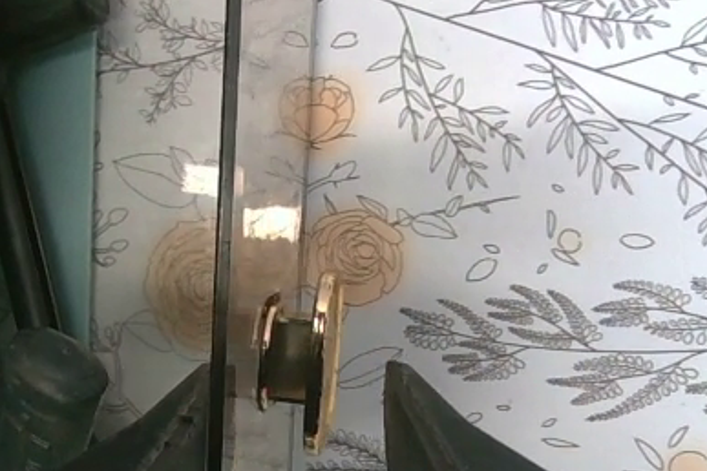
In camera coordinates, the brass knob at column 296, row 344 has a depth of 5.8 inches.
